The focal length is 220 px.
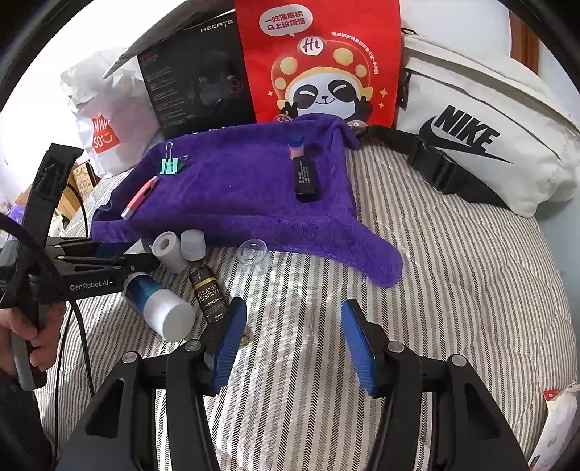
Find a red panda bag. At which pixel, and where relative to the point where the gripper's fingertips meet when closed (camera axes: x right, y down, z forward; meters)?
(319,62), offset (0.034, -0.295, 0.104)

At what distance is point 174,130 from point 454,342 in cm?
52.7

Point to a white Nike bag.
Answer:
[479, 138]

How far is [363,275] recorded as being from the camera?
0.575 feet

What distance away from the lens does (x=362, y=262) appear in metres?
0.17

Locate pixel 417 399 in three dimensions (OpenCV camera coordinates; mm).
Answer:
(37, 46, 47)

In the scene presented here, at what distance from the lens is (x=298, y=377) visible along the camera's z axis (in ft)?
0.44

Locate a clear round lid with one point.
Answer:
(252, 252)

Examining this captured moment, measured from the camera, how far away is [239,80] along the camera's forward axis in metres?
0.28

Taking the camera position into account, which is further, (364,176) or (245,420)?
(364,176)

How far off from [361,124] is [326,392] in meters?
0.35

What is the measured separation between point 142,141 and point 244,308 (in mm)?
447

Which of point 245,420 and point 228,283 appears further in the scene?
point 228,283

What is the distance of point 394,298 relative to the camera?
0.16 m

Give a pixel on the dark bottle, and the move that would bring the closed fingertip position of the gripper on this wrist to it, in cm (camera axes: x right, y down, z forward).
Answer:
[210,297], offset (-6.8, 0.5, 3.8)

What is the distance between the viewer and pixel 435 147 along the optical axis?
0.25 m

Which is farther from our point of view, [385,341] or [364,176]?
[364,176]

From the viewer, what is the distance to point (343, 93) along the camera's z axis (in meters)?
0.27

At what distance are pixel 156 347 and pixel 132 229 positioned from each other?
0.433 ft

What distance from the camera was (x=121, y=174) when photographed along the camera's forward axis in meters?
0.37

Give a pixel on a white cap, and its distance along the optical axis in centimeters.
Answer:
(193,245), 18.1 centimeters

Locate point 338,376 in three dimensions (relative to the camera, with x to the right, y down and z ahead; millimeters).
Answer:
(30, 89, 131)
